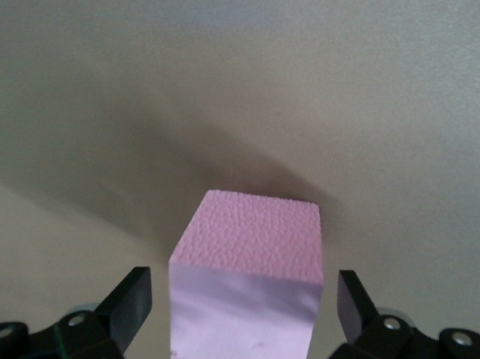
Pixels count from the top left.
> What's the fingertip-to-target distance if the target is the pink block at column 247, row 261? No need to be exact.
2 inches
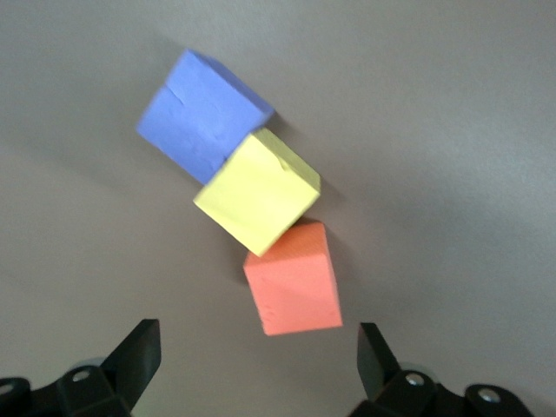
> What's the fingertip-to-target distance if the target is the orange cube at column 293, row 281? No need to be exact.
3 inches
